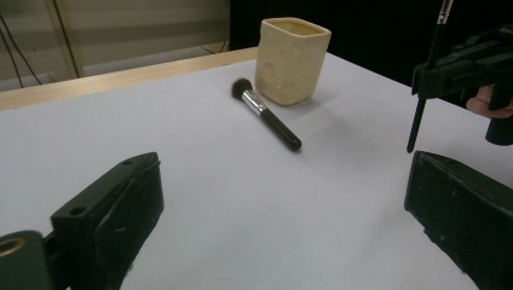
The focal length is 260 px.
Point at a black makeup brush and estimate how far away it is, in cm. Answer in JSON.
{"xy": [242, 93], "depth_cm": 39.5}
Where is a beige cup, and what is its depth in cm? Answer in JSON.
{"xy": [294, 39], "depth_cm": 33.9}
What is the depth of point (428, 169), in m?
0.079
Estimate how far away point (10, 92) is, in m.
0.377
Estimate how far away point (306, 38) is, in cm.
33.9
